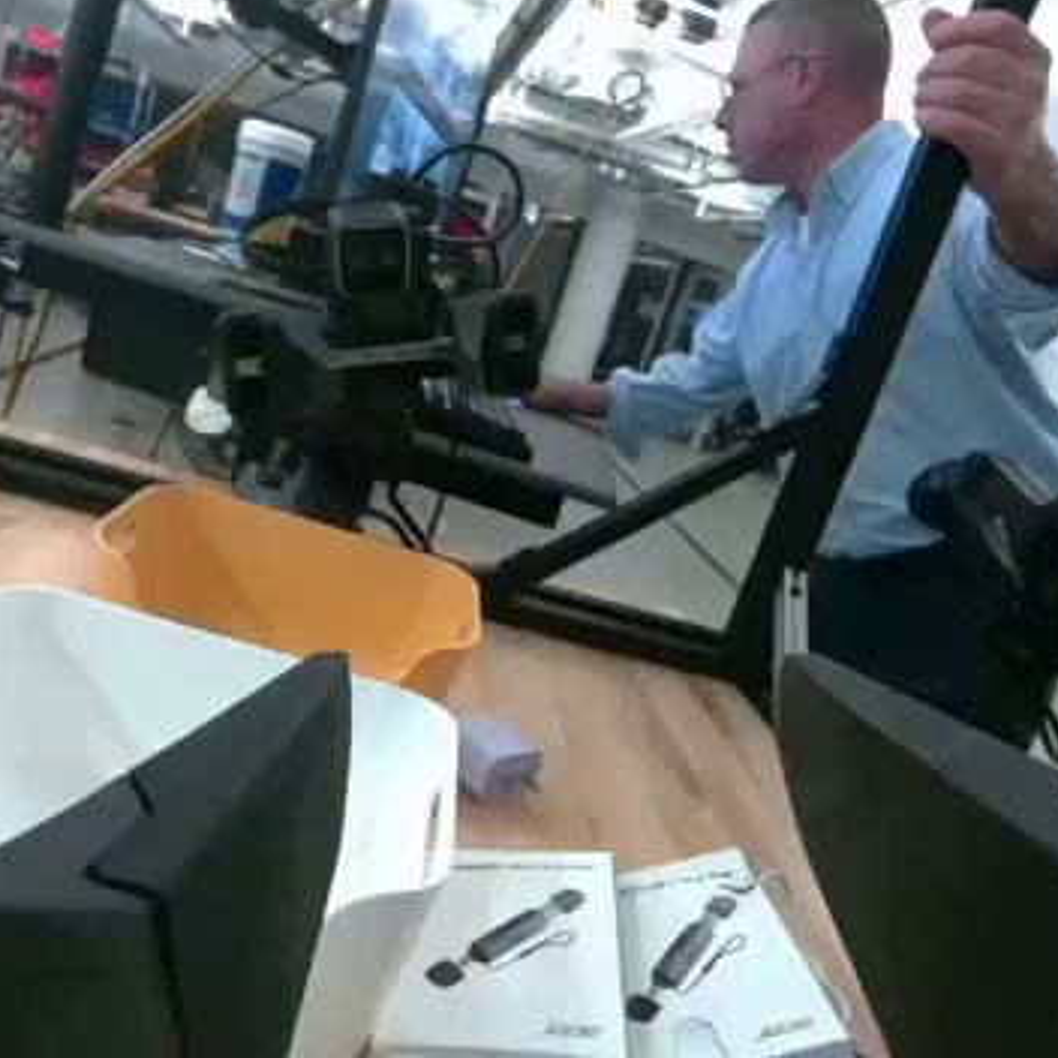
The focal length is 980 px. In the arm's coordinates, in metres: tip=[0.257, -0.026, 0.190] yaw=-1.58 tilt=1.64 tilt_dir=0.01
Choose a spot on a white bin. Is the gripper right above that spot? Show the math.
White bin: pixel (40, 722)
Where the gripper would land: below the picture
Gap right in the picture ≈ -0.142 m
Gap up in the picture ≈ 0.268 m
Picture right, in the arm's axes = (cos(yaw), sin(yaw)) = (cos(-1.58), sin(-1.58)) = (-0.009, -1.000)
Picture up, in the arm's axes = (-sin(yaw), cos(yaw)) = (1.000, -0.009)
Move = gap right × picture right + gap up × picture up = -0.142 × (-0.009, -1.000) + 0.268 × (1.000, -0.009) = (0.269, 0.140) m
Goal = tip + move = (0.257, -0.026) + (0.269, 0.140) = (0.526, 0.114) m
Length of the move = √(0.269² + 0.140²) = 0.303 m
Lined up (within 0.02 m)? 0.303 ≥ 0.02, so no
